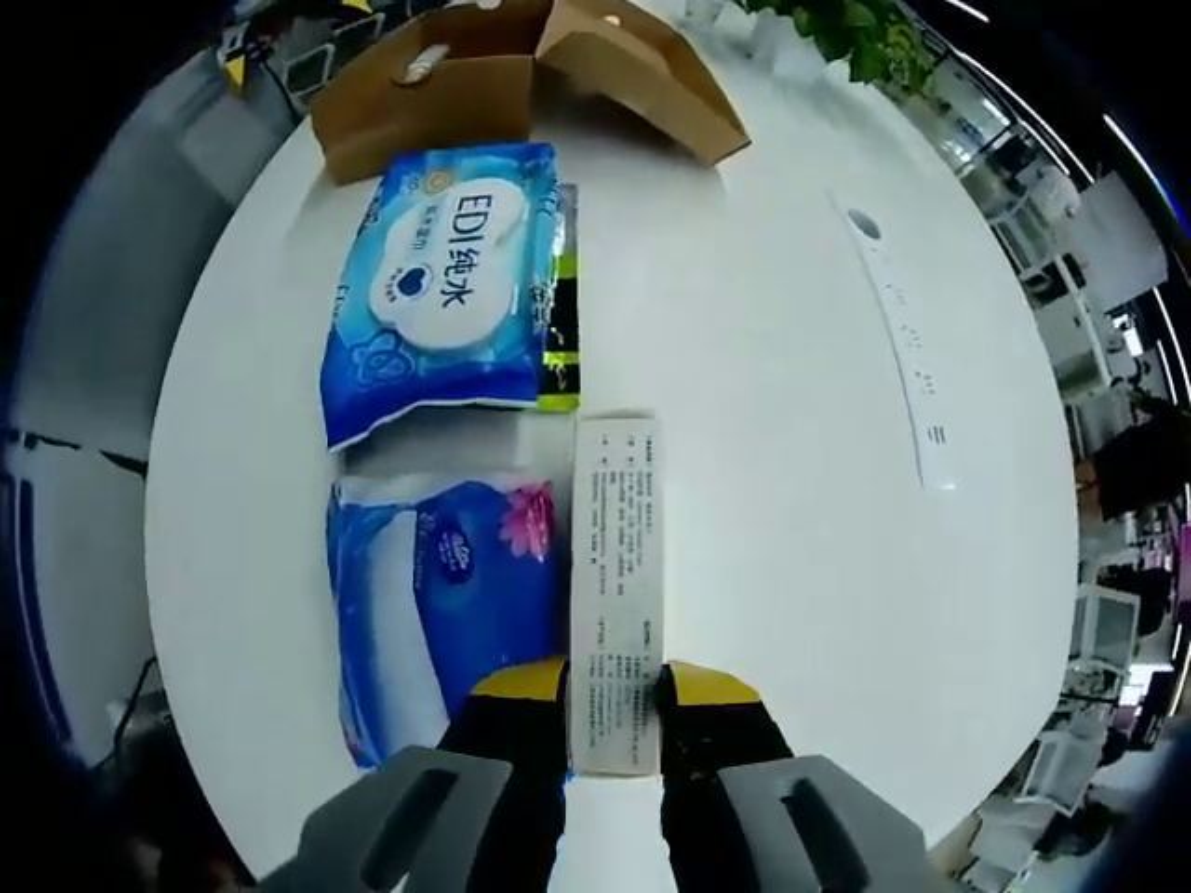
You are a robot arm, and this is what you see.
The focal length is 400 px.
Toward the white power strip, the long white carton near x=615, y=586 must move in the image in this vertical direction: up.
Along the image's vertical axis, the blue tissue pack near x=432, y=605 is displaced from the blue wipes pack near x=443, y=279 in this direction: down.
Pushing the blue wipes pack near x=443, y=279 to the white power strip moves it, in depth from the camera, farther
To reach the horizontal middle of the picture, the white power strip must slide left.
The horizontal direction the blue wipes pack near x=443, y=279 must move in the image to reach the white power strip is right.
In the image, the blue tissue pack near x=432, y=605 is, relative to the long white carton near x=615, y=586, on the left.
